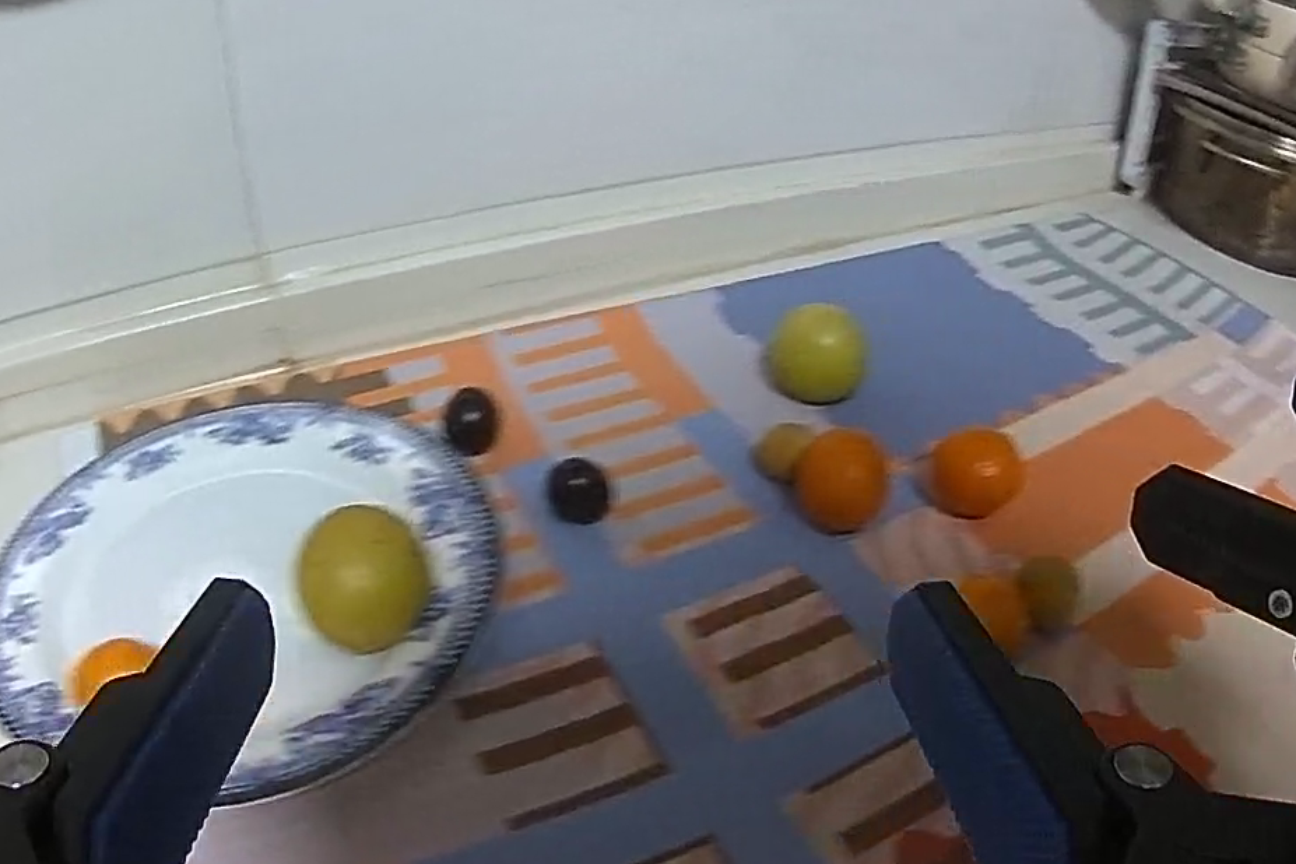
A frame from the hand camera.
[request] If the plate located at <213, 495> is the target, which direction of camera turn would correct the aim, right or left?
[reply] left
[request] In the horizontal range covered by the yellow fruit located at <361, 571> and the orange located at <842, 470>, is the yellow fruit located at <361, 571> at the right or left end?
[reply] left
